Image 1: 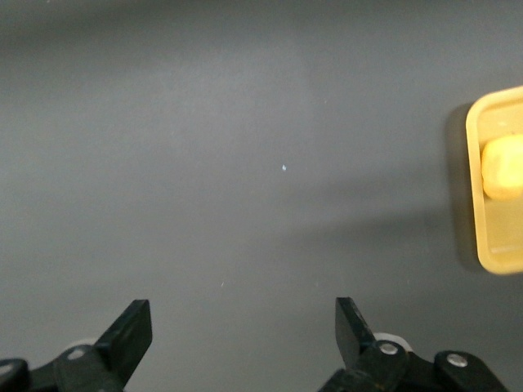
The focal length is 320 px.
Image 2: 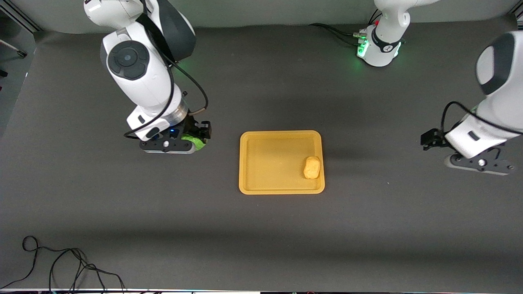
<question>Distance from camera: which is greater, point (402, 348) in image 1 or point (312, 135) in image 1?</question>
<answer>point (312, 135) in image 1</answer>
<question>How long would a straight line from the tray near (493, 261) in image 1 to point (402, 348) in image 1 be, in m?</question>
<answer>0.475</answer>
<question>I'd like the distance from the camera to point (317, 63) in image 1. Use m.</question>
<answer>0.454</answer>
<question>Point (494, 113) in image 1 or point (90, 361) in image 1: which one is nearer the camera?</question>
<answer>point (90, 361) in image 1</answer>
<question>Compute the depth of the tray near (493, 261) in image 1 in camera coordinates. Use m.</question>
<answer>0.473</answer>
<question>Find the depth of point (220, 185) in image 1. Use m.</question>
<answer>0.506</answer>
